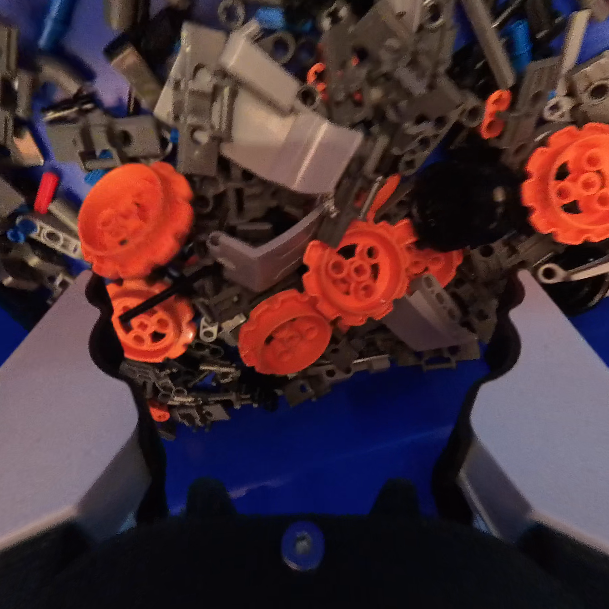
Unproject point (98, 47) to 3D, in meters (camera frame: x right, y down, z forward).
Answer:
(-0.061, -0.077, 0.106)

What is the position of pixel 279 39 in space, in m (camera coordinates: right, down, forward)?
(-0.007, -0.079, 0.105)

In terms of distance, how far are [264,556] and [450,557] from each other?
0.080 feet

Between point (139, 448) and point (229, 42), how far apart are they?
10.4 centimetres

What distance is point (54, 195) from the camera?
130mm

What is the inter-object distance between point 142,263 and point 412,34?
105 mm

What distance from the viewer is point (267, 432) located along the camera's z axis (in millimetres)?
188

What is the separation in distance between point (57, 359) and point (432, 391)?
0.489 ft

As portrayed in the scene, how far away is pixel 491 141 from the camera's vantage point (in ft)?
0.412

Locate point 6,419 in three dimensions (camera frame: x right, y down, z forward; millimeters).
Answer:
(-57, 22, 72)

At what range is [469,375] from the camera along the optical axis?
0.172 meters

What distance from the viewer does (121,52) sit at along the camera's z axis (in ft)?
0.329

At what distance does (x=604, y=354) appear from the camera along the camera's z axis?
157mm

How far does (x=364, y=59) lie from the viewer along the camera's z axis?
10.7 cm

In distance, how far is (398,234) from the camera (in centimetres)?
14.1

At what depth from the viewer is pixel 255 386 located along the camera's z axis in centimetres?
18.3
